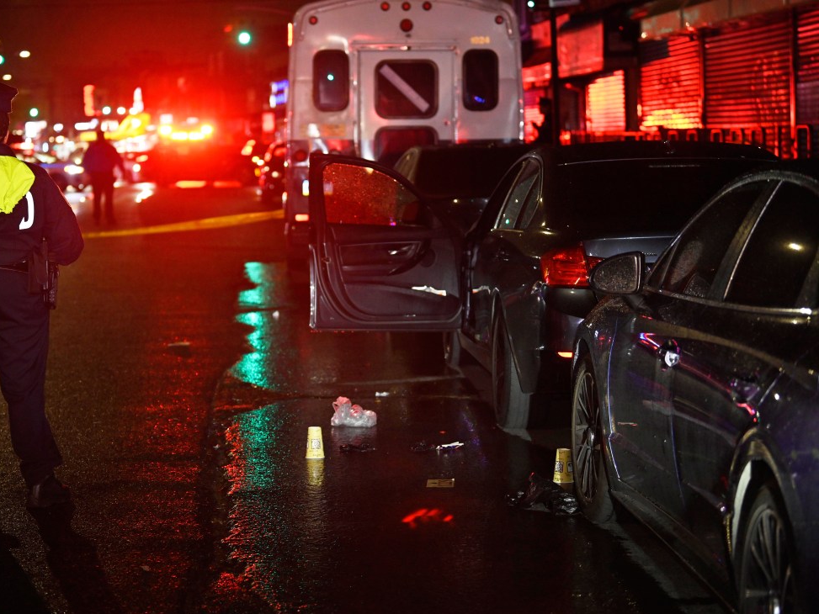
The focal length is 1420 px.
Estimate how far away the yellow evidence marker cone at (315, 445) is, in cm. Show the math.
Edges: (315, 426), (315, 460)
Physical size ≈ 18.1 cm
Size in pixels = 460 − 426 = 34 px
Distance = focal length × physical size ÷ size in pixels = 1420 × 18.1 ÷ 34 = 755.9 cm
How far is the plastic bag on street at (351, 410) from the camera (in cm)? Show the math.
Edges: (331, 417), (377, 420)
Physical size ≈ 27.0 cm
Size in pixels = √((377 − 331)² + (420 − 417)²) = 46 px
Distance = focal length × physical size ÷ size in pixels = 1420 × 27.0 ÷ 46 = 833.5 cm
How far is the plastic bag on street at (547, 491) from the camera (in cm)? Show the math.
Edges: (507, 495), (579, 510)
Physical size ≈ 33.0 cm
Size in pixels = √((579 − 507)² + (510 − 495)²) = 74 px
Distance = focal length × physical size ÷ size in pixels = 1420 × 33.0 ÷ 74 = 633.2 cm
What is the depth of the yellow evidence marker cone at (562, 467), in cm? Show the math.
Edges: (563, 448), (563, 486)
Physical size ≈ 18.7 cm
Size in pixels = 486 − 448 = 38 px
Distance = focal length × physical size ÷ size in pixels = 1420 × 18.7 ÷ 38 = 698.8 cm
